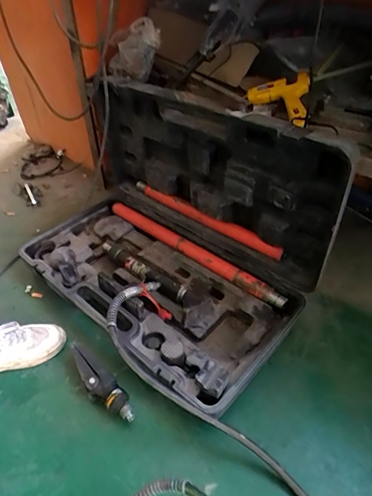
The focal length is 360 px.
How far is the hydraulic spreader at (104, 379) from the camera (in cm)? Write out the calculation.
Opposite edges: (71, 346), (133, 421)
Physical size ~ 20.6 cm
Size in pixels = sqrt((133 - 71)**2 + (421 - 346)**2) = 97 px
Distance = focal length * physical size / size in pixels = 360 * 20.6 / 97 = 76.5 cm
